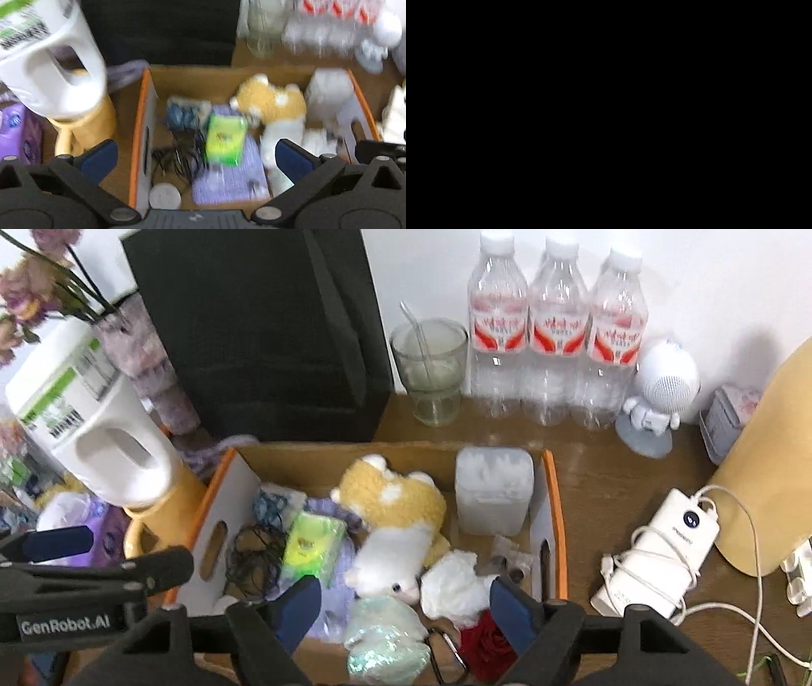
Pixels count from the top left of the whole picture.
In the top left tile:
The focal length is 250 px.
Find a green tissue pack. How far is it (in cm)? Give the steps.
Location: (225, 137)
Opposite edges: (222, 165), (229, 115)
Size in pixels = sqrt((229 - 222)^2 + (165 - 115)^2) = 50 px
Real size: about 6.7 cm
Distance = focal length * real size / size in pixels = 250 * 6.7 / 50 = 33.5 cm
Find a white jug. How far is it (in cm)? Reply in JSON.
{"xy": [28, 40], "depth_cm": 18.6}
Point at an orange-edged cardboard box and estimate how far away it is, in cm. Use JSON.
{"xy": [139, 133], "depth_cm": 28.3}
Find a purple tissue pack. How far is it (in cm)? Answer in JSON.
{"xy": [14, 133], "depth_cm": 27.0}
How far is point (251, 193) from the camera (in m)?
0.287
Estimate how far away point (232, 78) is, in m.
0.365
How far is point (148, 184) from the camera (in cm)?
29.2
